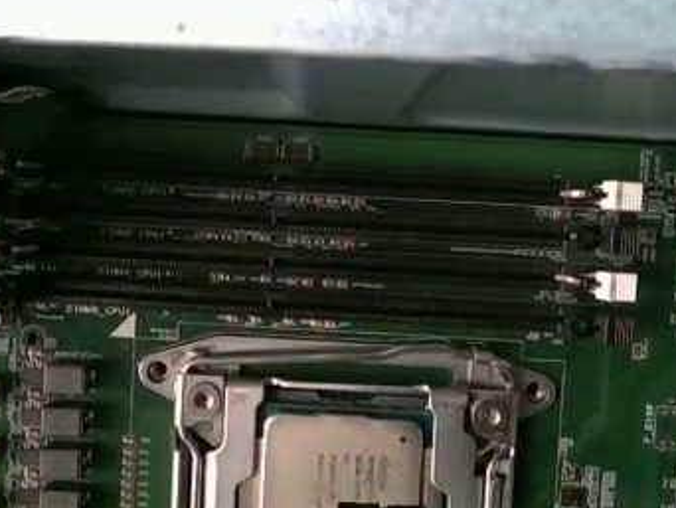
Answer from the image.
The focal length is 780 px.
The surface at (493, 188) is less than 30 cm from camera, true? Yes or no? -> Yes
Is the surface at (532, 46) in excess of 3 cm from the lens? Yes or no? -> Yes
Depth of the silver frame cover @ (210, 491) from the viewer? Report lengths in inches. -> 7.6 in
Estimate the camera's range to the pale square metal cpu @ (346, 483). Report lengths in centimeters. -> 19.1 cm
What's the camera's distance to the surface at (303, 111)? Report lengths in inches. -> 7.2 in
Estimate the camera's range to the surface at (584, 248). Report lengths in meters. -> 0.186 m
